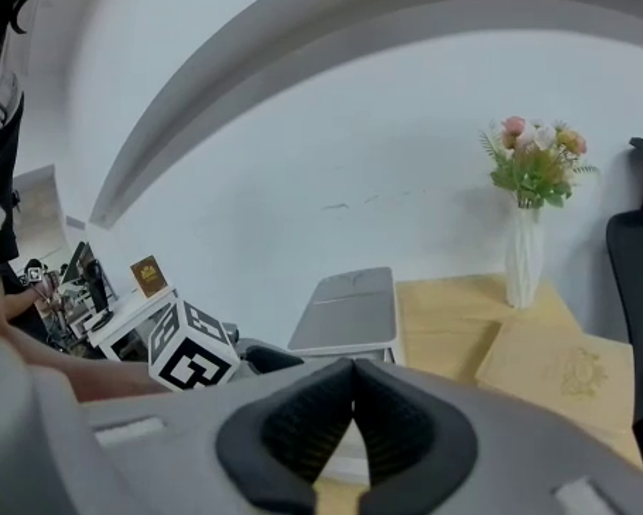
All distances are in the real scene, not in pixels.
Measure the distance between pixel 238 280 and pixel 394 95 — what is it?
86.3cm

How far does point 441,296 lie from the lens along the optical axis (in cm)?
46.1

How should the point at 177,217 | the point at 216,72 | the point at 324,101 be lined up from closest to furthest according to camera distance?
the point at 324,101 < the point at 216,72 < the point at 177,217

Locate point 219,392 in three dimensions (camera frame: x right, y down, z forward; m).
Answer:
(-0.039, 0.050, 0.070)

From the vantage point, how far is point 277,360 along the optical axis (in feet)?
0.988

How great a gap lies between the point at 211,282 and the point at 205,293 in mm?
129

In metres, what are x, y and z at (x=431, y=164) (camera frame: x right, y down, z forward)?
(0.249, -0.215, 0.424)

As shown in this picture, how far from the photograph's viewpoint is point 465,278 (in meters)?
0.485

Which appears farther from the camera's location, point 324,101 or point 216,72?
point 216,72

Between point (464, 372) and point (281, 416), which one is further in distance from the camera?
point (464, 372)

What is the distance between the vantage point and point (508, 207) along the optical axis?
377 millimetres

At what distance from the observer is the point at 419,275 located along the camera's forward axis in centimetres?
54.8

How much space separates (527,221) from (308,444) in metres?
0.420

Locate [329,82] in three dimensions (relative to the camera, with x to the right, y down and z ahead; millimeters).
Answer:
(8, -432, 440)

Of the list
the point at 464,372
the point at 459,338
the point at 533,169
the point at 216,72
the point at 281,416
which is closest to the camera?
the point at 281,416

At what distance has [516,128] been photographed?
0.728ft

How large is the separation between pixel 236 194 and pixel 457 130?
0.683 m

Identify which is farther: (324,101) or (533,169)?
(324,101)

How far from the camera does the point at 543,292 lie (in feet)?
1.062

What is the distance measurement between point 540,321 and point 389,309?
30.5 cm

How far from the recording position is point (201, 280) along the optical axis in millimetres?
1052

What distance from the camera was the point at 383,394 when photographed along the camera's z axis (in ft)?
0.267

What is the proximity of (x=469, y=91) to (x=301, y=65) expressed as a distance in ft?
1.377
